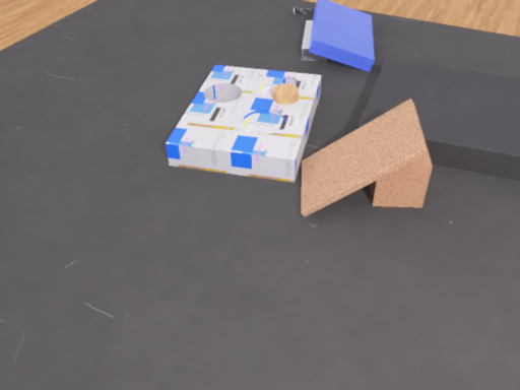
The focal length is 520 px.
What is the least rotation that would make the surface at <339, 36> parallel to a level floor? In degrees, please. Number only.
17
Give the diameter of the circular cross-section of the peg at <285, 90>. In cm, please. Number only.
2.8
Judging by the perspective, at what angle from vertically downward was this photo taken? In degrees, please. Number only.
49
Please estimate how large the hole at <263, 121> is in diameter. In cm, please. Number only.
4.5
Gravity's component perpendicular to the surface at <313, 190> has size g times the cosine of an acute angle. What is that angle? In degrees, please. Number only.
38
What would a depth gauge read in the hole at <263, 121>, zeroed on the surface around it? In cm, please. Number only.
0.3
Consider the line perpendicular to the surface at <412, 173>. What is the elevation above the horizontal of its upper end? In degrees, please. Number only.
0
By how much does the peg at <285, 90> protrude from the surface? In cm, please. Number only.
1.0
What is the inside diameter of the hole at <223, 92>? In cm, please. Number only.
4.3
